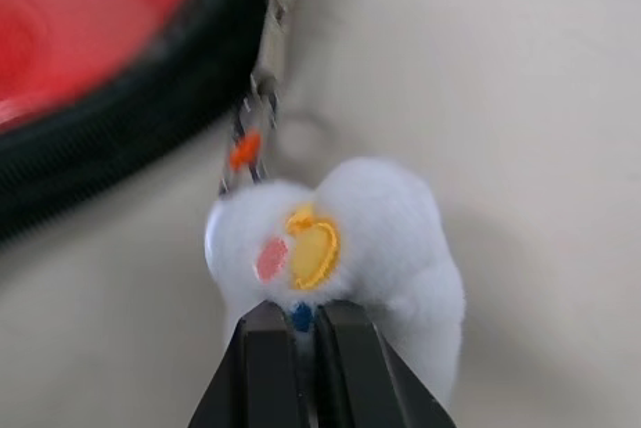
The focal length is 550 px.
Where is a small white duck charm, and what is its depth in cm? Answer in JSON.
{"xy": [391, 233], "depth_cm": 9.1}
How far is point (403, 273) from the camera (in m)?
0.091
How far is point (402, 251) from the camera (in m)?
0.091
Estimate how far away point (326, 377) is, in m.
0.075
